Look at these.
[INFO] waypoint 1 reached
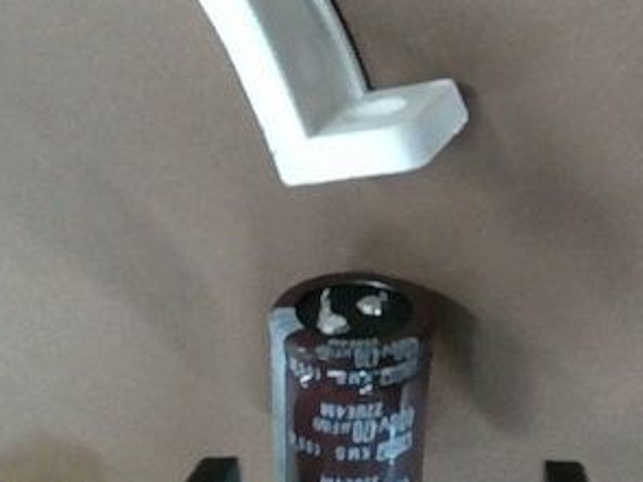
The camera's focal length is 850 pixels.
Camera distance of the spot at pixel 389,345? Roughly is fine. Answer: approx. 15 centimetres
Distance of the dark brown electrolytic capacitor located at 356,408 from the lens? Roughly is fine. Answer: approx. 15 centimetres
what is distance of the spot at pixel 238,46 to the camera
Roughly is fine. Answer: approx. 13 centimetres
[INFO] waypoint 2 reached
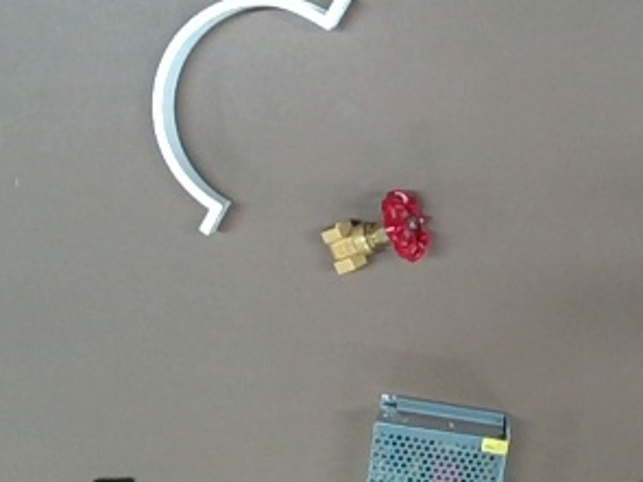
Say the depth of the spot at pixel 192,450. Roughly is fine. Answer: approx. 69 centimetres
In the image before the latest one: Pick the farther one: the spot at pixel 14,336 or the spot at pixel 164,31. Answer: the spot at pixel 14,336
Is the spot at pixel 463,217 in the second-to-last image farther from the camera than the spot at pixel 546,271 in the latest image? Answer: no
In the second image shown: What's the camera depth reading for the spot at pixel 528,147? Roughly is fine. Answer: approx. 60 centimetres
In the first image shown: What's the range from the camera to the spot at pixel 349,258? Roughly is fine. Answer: approx. 17 centimetres
